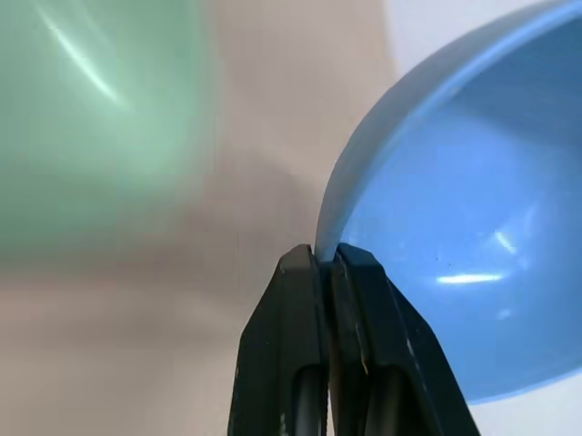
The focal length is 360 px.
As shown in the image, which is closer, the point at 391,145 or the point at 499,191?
the point at 391,145

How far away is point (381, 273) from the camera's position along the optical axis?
0.075 meters

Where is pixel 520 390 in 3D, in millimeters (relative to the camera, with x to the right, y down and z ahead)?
(88, 65, 133)

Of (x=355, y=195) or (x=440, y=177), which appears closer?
(x=355, y=195)

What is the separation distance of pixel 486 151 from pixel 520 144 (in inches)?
0.45

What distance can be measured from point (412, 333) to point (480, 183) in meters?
0.085

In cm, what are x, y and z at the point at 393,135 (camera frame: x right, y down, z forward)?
(2.0, -1.5, 6.6)

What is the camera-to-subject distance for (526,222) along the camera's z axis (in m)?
0.133

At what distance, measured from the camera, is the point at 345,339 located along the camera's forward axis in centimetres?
6.3

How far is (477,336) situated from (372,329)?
4.15 inches

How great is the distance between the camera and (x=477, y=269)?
141mm

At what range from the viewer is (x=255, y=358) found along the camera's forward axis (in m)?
0.062

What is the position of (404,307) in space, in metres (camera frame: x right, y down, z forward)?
(0.023, 0.017, 0.069)

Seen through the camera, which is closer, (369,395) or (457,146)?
(369,395)

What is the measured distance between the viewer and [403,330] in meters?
0.064

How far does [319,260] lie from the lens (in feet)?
0.279

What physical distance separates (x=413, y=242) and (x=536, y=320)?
63 millimetres

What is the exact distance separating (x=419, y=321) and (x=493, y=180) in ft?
0.274

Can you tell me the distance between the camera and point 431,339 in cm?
6.5

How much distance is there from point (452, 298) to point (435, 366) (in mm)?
94

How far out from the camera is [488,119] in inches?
4.57
